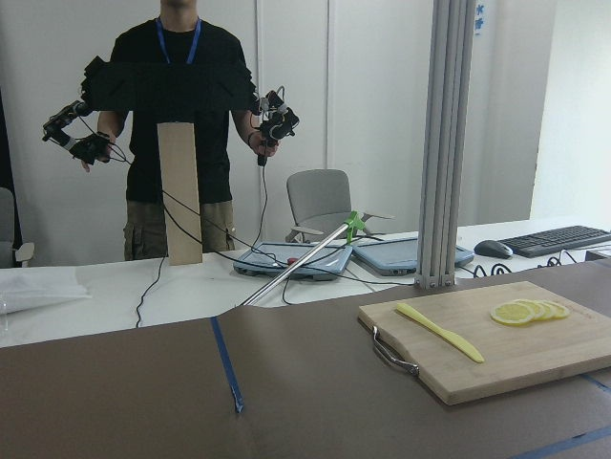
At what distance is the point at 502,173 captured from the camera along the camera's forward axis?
8.614ft

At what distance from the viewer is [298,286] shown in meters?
1.102

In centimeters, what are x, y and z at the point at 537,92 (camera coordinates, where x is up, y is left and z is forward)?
(74.7, -124.0, 236.9)

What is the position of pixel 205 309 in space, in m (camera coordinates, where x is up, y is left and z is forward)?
(-0.170, 0.221, 0.980)

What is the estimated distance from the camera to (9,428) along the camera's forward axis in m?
0.450

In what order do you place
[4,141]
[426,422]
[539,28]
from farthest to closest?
[539,28] > [4,141] > [426,422]

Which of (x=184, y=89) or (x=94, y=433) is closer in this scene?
(x=94, y=433)

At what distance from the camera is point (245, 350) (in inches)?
23.60

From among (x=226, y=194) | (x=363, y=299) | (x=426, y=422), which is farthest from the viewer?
(x=226, y=194)

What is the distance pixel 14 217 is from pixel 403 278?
189.7 cm

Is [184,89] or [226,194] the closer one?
[184,89]

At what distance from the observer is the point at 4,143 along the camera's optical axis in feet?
6.951

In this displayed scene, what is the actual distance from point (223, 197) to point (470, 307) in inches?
45.58

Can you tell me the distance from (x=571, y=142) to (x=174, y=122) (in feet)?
7.338

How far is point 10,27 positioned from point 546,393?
2.558 meters

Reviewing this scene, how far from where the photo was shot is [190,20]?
1.551 meters

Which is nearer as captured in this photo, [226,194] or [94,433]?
[94,433]

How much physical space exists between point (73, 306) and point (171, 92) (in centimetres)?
58.8

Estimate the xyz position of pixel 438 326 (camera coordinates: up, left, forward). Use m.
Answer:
(-0.129, -0.181, 0.608)

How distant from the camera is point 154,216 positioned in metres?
1.568

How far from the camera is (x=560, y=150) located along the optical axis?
8.047 ft

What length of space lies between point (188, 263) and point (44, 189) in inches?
56.30

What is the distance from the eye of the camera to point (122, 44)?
1.559 metres
